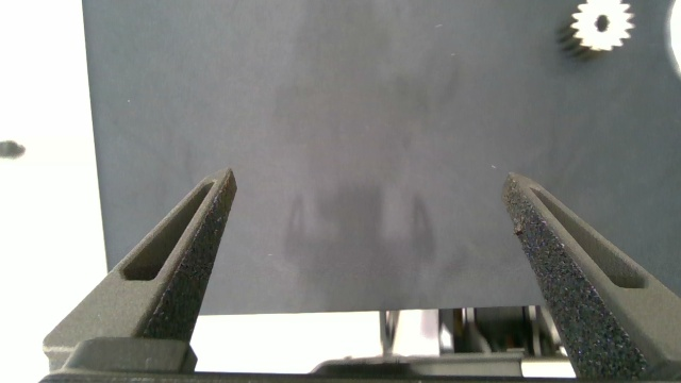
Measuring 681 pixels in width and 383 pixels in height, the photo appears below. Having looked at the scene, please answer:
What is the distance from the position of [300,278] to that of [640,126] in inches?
12.96

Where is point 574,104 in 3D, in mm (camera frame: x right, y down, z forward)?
(205, -76, 301)

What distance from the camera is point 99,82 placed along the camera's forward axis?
315 millimetres

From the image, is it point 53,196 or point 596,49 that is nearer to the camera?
point 596,49

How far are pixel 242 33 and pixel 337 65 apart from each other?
91 mm

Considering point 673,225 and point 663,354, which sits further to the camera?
point 673,225

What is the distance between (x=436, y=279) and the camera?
31.3 cm

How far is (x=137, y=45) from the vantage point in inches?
12.31

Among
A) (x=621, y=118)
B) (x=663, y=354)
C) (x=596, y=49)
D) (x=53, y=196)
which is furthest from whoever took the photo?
(x=53, y=196)

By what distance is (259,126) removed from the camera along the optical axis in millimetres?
313

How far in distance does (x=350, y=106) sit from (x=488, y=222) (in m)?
0.162

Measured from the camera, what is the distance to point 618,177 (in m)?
0.302

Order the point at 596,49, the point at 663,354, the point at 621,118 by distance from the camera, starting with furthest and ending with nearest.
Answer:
the point at 621,118, the point at 596,49, the point at 663,354

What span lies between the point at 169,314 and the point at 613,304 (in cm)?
9.6

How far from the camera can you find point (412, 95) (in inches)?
12.06

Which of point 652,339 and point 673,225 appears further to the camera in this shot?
point 673,225

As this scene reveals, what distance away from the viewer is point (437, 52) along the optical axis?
0.304 metres

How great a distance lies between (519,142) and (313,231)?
200 mm

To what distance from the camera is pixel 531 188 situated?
11.2cm

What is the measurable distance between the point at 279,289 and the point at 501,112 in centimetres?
25.6

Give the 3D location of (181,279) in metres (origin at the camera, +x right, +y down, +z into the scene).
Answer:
(-0.038, 0.021, 0.081)

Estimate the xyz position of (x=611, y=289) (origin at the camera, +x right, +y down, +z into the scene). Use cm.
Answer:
(6.0, 2.2, 7.6)

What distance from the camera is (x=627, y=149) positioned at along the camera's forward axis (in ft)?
0.986
